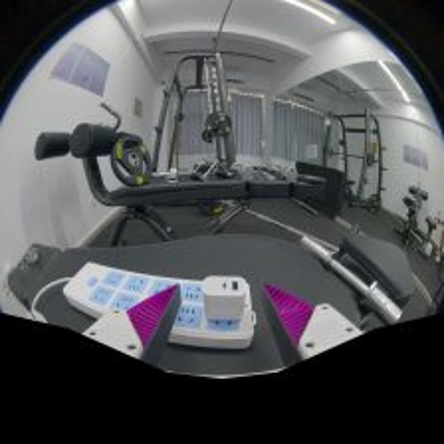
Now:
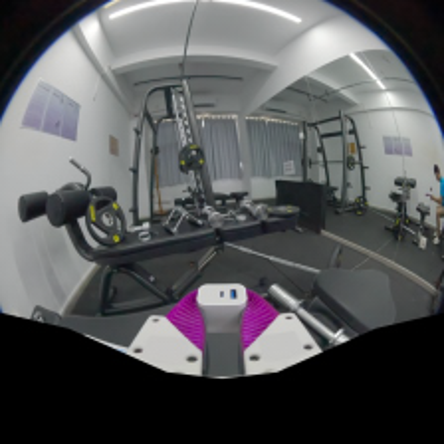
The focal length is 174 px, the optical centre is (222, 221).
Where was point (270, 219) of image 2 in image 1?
[299, 182]
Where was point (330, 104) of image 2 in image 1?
[356, 101]
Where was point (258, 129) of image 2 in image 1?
[284, 112]
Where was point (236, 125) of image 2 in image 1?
[263, 105]
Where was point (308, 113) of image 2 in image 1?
[334, 106]
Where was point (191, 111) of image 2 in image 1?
[222, 82]
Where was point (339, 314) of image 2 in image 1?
[370, 270]
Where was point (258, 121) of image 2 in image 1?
[285, 104]
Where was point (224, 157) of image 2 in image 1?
[247, 133]
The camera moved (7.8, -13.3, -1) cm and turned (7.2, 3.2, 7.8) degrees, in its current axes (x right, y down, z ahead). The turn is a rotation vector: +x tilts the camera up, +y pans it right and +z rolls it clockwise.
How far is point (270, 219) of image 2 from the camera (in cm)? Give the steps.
Same point in image 1: (299, 182)
Lens distortion: too large to triangulate
Depth by eye: about 89.5 cm
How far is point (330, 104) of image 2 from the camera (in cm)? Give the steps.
Same point in image 1: (356, 101)
Lens distortion: too large to triangulate
Depth by eye: about 332.2 cm
